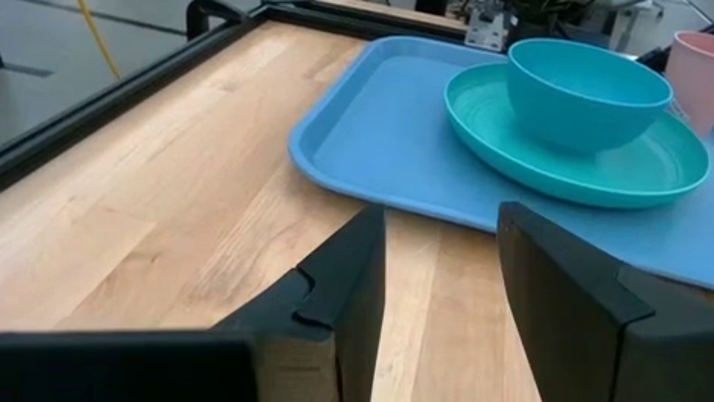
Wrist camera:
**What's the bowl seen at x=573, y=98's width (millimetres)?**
134 mm.

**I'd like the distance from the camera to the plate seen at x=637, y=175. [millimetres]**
457 mm.

